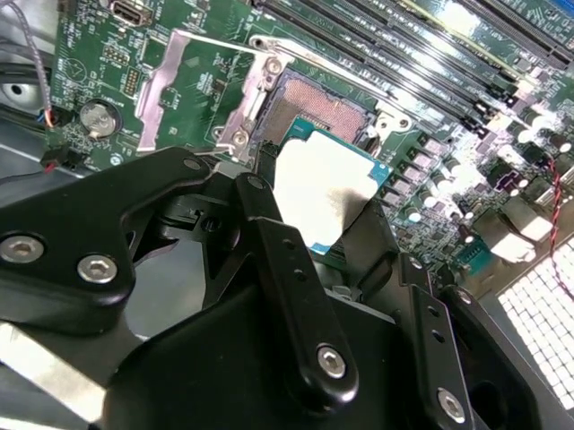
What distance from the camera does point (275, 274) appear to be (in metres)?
0.076

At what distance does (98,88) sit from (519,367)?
0.749 feet

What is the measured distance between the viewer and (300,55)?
7.29 inches

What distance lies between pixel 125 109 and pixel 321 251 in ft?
0.466

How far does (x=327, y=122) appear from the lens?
0.207 meters

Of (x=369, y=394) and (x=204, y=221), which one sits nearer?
(x=369, y=394)

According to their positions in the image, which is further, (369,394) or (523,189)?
(523,189)

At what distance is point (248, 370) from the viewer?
0.062 metres

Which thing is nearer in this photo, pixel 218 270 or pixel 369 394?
pixel 369 394

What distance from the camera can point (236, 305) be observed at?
0.073m

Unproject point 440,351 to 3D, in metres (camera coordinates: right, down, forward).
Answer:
(0.036, 0.032, 0.081)

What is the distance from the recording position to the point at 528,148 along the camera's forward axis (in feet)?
0.706

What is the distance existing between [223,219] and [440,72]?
0.152m

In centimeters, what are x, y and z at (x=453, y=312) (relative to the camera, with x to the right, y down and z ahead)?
(5.3, 3.1, 11.1)

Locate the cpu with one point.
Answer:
(327, 183)

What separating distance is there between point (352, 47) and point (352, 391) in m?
0.170

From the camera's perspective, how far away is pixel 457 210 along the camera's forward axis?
0.244 m

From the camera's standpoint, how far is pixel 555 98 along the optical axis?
19.8 cm
